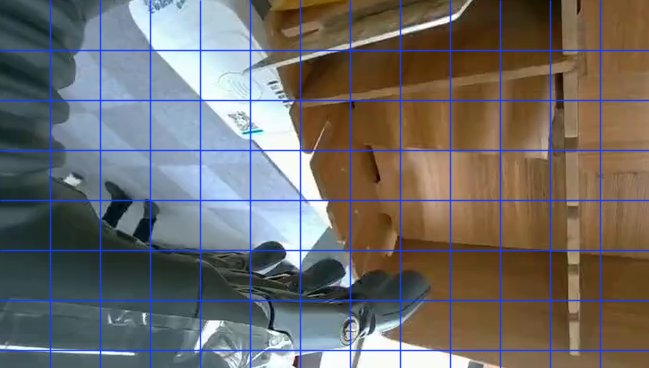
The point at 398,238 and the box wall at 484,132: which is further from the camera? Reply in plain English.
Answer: That's the point at 398,238.
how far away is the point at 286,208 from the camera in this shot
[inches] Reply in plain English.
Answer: Its depth is about 93 in.
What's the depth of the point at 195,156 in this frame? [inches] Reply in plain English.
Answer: The depth is 86 in.
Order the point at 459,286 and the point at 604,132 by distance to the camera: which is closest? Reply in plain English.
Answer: The point at 604,132, by the look of it.
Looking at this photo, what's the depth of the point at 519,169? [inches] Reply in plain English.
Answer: 7 in, roughly.
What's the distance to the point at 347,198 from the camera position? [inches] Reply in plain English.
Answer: The camera is 8 in from the point at 347,198.
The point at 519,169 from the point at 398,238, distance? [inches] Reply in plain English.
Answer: My estimate is 3 in.
